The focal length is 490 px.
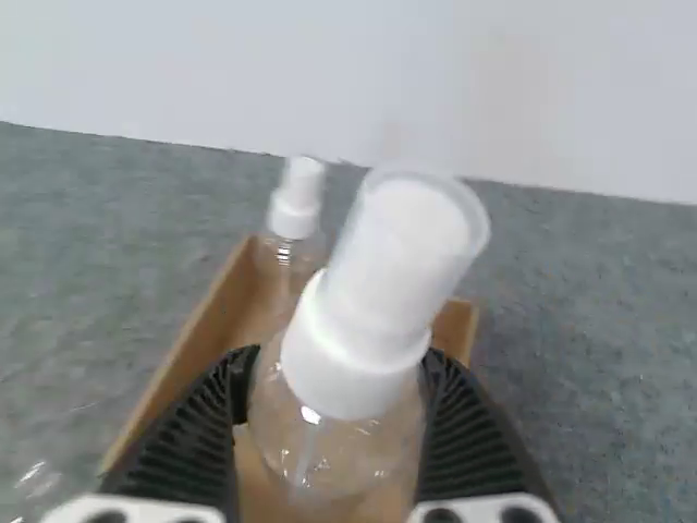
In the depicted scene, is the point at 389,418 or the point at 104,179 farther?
the point at 104,179

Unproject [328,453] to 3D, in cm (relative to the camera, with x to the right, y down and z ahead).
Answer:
(-0.7, 4.4, 11.4)

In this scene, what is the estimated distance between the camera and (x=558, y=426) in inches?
15.07

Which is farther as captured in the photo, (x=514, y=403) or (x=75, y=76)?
(x=75, y=76)

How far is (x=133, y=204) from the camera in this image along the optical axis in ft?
1.607

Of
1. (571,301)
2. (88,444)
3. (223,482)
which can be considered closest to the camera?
(223,482)

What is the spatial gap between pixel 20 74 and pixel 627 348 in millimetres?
655

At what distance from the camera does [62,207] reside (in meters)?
0.480

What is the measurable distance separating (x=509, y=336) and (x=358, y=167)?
0.259 m

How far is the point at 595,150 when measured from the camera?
53.4cm

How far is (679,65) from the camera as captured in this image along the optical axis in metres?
0.448

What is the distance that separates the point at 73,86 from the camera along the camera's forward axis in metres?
0.523

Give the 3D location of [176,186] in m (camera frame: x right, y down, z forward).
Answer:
(-0.187, -0.078, 0.508)

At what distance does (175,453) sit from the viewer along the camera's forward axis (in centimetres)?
9.0

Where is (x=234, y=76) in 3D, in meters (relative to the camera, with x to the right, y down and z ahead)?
(-0.127, -0.190, 0.505)

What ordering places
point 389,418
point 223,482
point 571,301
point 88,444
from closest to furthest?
point 223,482
point 389,418
point 88,444
point 571,301

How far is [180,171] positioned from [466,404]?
484mm

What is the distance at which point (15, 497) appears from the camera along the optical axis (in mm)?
325

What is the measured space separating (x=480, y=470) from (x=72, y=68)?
0.576 meters

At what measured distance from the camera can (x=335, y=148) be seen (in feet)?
1.845

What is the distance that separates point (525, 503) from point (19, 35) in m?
0.601

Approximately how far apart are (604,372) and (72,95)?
0.595 metres
